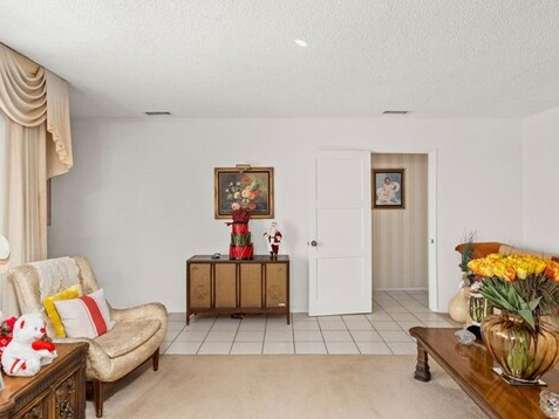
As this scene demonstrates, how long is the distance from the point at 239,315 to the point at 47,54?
3.35 meters

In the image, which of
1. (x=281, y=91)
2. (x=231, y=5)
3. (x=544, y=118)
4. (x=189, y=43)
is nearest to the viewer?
(x=231, y=5)

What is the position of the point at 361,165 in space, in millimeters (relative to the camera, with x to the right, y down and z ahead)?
(1074, -576, 4619)

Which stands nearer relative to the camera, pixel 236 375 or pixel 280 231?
pixel 236 375

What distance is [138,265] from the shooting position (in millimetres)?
4597

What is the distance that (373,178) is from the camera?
19.5 ft

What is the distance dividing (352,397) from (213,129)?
11.5 ft

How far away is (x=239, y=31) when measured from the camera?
2.31m

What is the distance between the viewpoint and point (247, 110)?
4.27 metres

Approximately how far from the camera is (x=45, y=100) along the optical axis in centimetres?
305

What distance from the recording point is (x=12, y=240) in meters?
2.77

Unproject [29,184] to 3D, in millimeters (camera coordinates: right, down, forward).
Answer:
(-2142, -216, 2983)

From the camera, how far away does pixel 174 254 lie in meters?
4.62

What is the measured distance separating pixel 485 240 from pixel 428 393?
2.85 meters

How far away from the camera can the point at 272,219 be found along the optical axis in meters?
4.64

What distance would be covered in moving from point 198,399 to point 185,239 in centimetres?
240

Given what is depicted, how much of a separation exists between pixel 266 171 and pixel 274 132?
0.53 metres

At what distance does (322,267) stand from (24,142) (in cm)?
342

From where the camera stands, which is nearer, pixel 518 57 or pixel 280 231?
pixel 518 57

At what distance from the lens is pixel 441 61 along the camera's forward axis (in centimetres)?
283

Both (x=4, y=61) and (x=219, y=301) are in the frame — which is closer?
(x=4, y=61)

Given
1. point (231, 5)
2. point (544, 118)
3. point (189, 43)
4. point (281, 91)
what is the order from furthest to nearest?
1. point (544, 118)
2. point (281, 91)
3. point (189, 43)
4. point (231, 5)

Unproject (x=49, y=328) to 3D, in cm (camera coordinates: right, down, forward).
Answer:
(-165, 85, 248)
